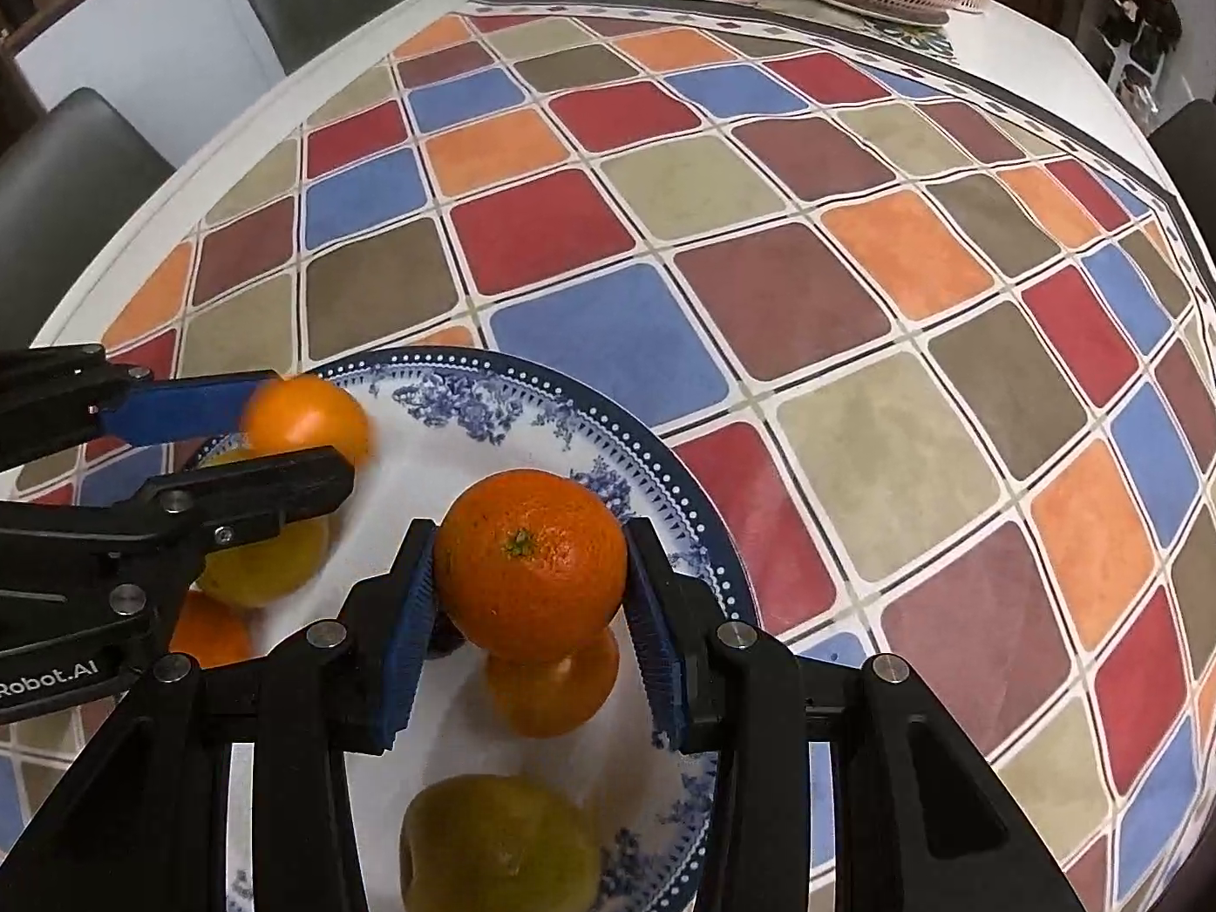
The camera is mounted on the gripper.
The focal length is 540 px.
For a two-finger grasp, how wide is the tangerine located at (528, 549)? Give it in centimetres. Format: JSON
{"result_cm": 3.8}

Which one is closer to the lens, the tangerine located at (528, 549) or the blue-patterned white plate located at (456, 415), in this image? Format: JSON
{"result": "tangerine"}

